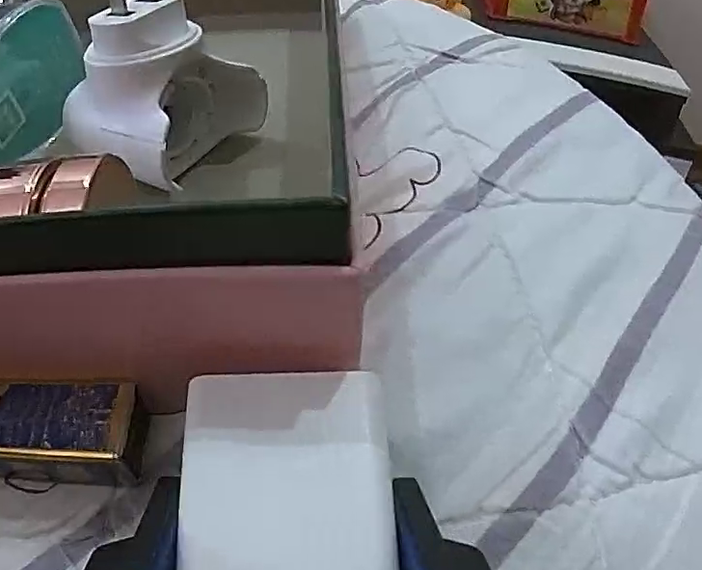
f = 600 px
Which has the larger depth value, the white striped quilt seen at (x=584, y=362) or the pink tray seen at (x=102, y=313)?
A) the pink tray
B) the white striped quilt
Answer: B
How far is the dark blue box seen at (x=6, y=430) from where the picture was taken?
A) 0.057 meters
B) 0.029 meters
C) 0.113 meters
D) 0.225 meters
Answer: C
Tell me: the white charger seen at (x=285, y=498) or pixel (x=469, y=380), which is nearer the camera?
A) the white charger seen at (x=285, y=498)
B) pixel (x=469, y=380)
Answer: A
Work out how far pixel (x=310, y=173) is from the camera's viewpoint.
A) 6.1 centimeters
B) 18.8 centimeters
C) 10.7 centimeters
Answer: B
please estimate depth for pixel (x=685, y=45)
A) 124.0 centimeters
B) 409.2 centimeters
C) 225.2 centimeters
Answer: A
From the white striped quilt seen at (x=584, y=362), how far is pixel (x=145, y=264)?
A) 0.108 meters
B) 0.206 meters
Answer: A
